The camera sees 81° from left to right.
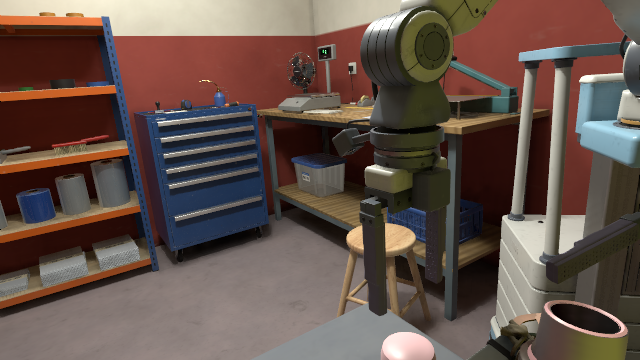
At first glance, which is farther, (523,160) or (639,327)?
(523,160)

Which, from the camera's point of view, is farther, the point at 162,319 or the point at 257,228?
the point at 257,228

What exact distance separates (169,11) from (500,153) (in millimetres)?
2259

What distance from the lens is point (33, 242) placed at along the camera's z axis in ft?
7.685

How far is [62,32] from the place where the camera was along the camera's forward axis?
2.226 metres

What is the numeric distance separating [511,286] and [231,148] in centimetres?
181.6

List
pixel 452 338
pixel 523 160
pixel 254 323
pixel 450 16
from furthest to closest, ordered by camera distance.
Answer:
pixel 254 323, pixel 452 338, pixel 523 160, pixel 450 16

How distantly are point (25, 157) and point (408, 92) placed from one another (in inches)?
95.86

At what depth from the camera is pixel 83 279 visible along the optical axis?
2173 millimetres

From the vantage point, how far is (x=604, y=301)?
848mm

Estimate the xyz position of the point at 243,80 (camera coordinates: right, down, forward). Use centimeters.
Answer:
(-58.7, -76.3, 289.9)

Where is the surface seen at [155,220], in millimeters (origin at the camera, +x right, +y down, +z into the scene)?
(-1161, 286, 2669)

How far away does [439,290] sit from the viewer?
1.974m

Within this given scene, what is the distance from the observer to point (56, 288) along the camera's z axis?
6.909 ft

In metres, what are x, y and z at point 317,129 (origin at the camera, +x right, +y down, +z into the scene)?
(-0.022, -0.449, 3.358)

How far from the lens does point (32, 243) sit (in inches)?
92.15

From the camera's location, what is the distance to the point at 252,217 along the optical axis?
2.636 metres

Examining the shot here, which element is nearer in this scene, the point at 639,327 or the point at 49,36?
the point at 639,327

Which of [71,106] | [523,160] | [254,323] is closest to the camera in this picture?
[523,160]

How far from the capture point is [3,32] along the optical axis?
81.98 inches

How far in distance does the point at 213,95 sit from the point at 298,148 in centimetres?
85.1

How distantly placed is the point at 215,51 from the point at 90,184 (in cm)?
124.3

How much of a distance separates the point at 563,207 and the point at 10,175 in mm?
3007
